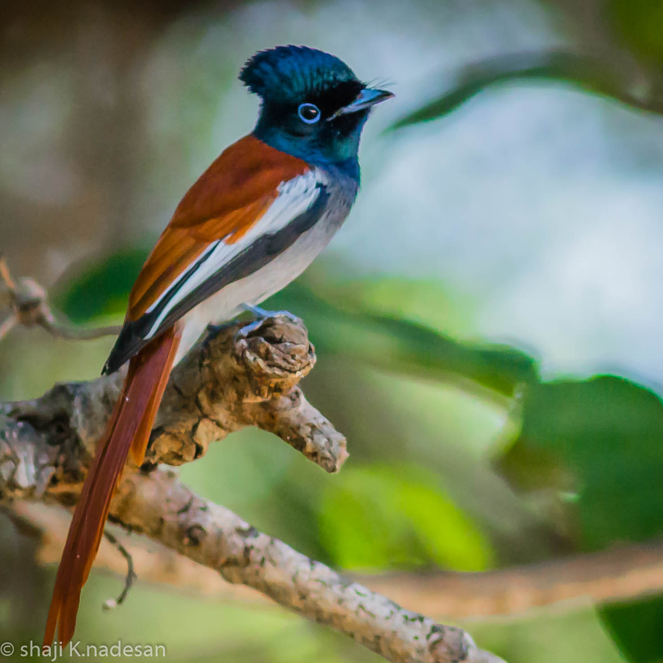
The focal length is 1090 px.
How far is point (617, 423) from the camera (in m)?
0.380
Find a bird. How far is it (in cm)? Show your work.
Location: (225, 263)
Opposite edges: (43, 644), (336, 59)
Size in pixels = sqrt((336 - 43)**2 + (644 - 59)**2) = 654 px
True size ~ 18.3 cm
Depth = focal length * true size / size in pixels = 1090 * 18.3 / 654 = 30.5 cm
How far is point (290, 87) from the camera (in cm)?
32.7
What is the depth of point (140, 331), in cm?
28.2
